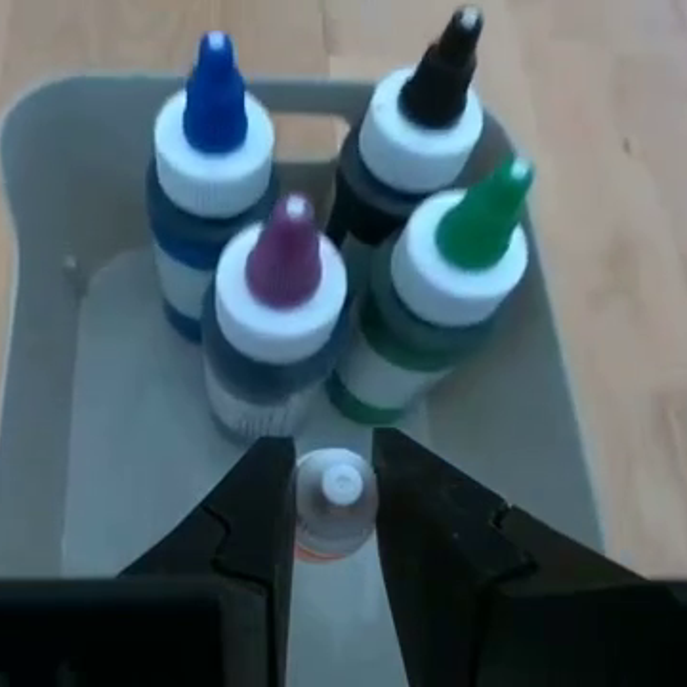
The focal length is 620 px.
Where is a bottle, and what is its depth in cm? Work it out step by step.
Pixel: (445, 275)
Edges: (389, 246), (486, 333)
Size in pixels = sqrt((486 - 389)^2 + (333 - 246)^2) = 130 px
Physical size ≈ 3.0 cm
Depth = focal length * physical size / size in pixels = 620 * 3.0 / 130 = 14.3 cm
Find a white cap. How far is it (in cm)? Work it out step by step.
Pixel: (415, 159)
Edges: (364, 115), (469, 150)
Size in pixels = sqrt((469 - 364)^2 + (150 - 115)^2) = 111 px
Physical size ≈ 2.6 cm
Depth = focal length * physical size / size in pixels = 620 * 2.6 / 111 = 14.5 cm
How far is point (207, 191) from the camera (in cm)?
13.9
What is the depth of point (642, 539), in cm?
21.3
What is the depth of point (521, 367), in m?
0.162
